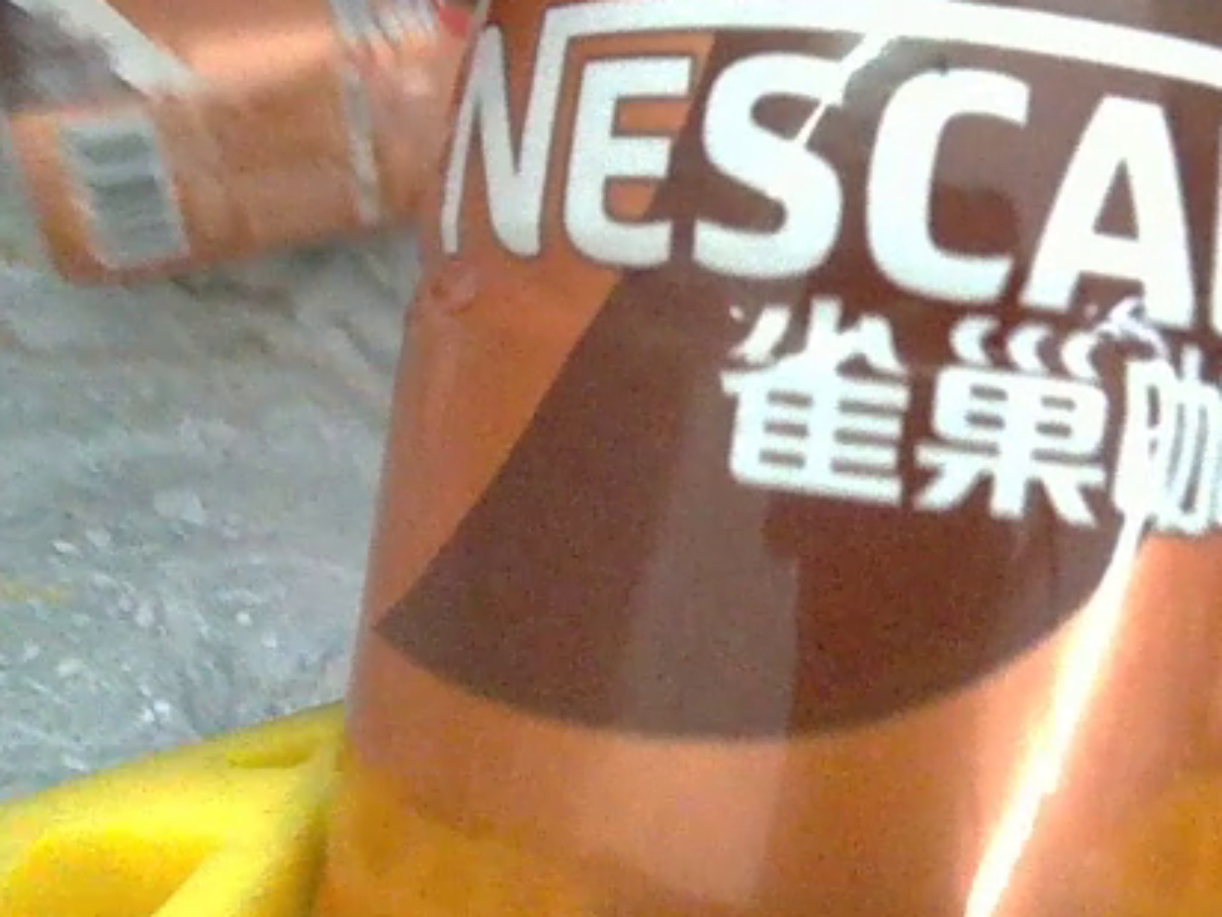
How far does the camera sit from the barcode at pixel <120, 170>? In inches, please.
about 7.5 inches
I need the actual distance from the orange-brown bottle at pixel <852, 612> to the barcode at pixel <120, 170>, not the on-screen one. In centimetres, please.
about 17.7 centimetres
